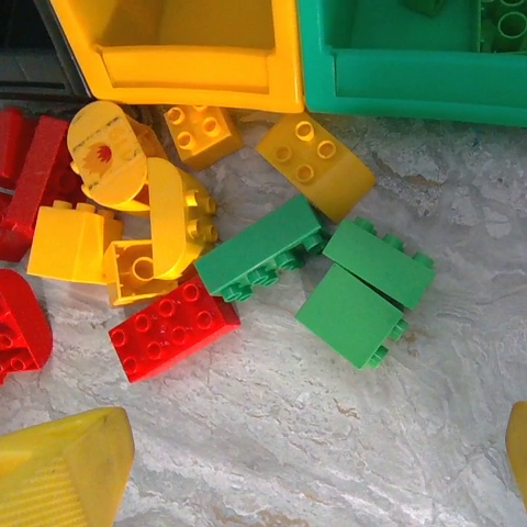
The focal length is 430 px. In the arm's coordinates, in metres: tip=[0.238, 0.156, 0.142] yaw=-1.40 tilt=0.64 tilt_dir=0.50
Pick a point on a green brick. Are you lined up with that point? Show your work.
Green brick: pixel (354, 318)
Going straight down, the gripper lands at: (380, 372)
Offset right in the picture ≈ -0.008 m
Offset up in the picture ≈ 0.026 m
Picture right, in the arm's axes = (cos(yaw), sin(yaw)) = (cos(-1.40), sin(-1.40)) = (0.170, -0.985)
Picture up, in the arm's axes = (-sin(yaw), cos(yaw)) = (0.985, 0.170)
Move = offset right × picture right + offset up × picture up = -0.008 × (0.170, -0.985) + 0.026 × (0.985, 0.170) = (0.024, 0.012) m
Target = tip + move = (0.238, 0.156) + (0.024, 0.012) = (0.262, 0.168) m
Length of the move = √(0.024² + 0.012²) = 0.027 m
Lined up (within 0.02 m)? 0.027 ≥ 0.02, so no
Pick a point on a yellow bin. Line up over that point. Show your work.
Yellow bin: pixel (227, 54)
Going straight down, the gripper lands at: (380, 372)
Offset right in the picture ≈ -0.059 m
Offset up in the picture ≈ 0.151 m
Picture right, in the arm's axes = (cos(yaw), sin(yaw)) = (cos(-1.40), sin(-1.40)) = (0.170, -0.985)
Picture up, in the arm's axes = (-sin(yaw), cos(yaw)) = (0.985, 0.170)
Move = offset right × picture right + offset up × picture up = -0.059 × (0.170, -0.985) + 0.151 × (0.985, 0.170) = (0.139, 0.084) m
Target = tip + move = (0.238, 0.156) + (0.139, 0.084) = (0.377, 0.240) m
Length of the move = √(0.139² + 0.084²) = 0.162 m
Already lined up (within 0.02 m)? 0.162 ≥ 0.02, so no
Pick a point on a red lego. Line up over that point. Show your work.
Red lego: pixel (188, 318)
Going straight down, the gripper lands at: (380, 372)
Offset right in the picture ≈ -0.097 m
Offset up in the picture ≈ 0.029 m
Picture right, in the arm's axes = (cos(yaw), sin(yaw)) = (cos(-1.40), sin(-1.40)) = (0.170, -0.985)
Picture up, in the arm's axes = (-sin(yaw), cos(yaw)) = (0.985, 0.170)
Move = offset right × picture right + offset up × picture up = -0.097 × (0.170, -0.985) + 0.029 × (0.985, 0.170) = (0.012, 0.100) m
Target = tip + move = (0.238, 0.156) + (0.012, 0.100) = (0.250, 0.256) m
Length of the move = √(0.012² + 0.100²) = 0.101 m
Already lined up (within 0.02 m)? 0.101 ≥ 0.02, so no
